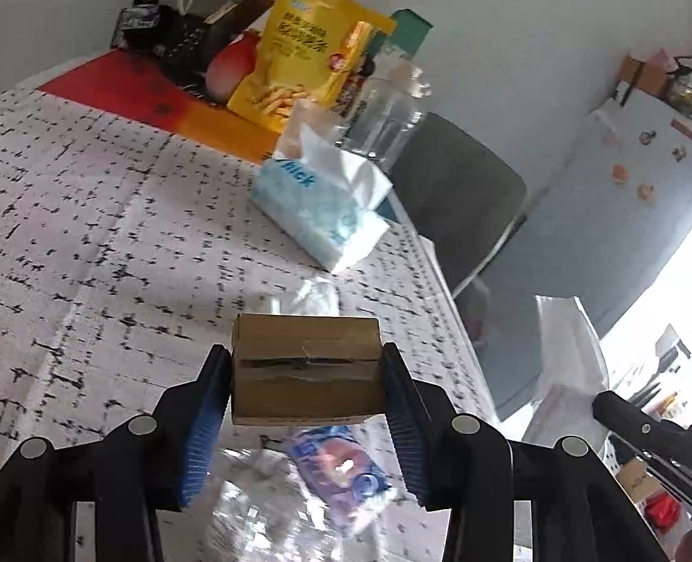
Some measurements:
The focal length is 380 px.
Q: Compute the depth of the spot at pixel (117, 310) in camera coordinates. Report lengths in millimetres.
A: 236 millimetres
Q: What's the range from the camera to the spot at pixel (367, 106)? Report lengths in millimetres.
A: 609 millimetres
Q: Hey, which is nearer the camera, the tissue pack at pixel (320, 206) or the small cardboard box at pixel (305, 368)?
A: the small cardboard box
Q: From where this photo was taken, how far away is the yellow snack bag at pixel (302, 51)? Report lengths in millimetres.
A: 574 millimetres
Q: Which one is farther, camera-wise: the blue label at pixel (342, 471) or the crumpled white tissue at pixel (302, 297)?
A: the crumpled white tissue
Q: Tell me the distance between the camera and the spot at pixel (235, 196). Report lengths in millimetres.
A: 425 millimetres
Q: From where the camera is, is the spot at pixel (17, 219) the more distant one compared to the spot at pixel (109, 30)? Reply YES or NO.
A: NO
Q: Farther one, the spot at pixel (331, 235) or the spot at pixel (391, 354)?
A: the spot at pixel (331, 235)
